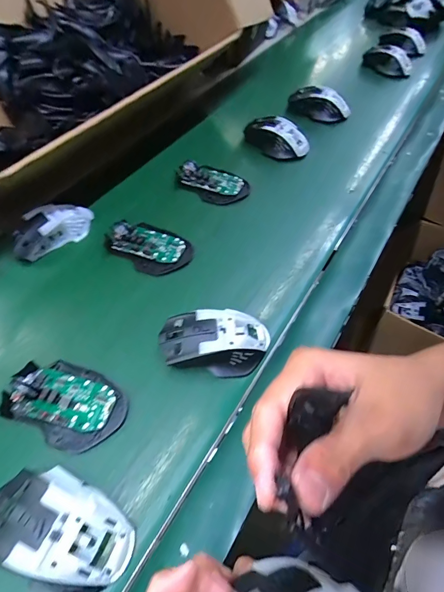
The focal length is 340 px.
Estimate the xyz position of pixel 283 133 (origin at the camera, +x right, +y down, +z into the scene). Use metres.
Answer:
(0.100, -0.267, 0.553)

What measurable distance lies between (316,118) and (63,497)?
69.3 centimetres

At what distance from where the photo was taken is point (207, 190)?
513 millimetres

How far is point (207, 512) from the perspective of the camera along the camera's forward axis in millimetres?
284

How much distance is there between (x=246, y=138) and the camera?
0.59 meters

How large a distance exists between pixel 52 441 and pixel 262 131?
1.750ft

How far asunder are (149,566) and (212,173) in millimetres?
491

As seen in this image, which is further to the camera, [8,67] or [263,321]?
[8,67]

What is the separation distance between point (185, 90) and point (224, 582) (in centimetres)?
80.4

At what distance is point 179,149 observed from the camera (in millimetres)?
656

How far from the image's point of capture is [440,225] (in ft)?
3.33

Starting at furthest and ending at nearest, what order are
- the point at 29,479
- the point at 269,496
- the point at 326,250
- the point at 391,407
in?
the point at 326,250 → the point at 29,479 → the point at 391,407 → the point at 269,496

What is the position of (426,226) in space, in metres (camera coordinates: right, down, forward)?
(0.618, -0.211, 1.018)

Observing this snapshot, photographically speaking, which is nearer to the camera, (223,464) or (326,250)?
(223,464)

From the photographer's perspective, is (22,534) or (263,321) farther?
(263,321)

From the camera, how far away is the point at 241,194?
510 millimetres

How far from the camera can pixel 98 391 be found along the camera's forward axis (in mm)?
333

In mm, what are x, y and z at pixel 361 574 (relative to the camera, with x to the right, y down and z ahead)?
(150, 299, 363)

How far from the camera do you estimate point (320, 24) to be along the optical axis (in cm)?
105.0

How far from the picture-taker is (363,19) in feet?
3.22

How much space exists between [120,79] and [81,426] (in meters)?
0.54

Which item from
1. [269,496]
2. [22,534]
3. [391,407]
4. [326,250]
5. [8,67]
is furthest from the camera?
[8,67]

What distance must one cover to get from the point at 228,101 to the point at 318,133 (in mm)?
434
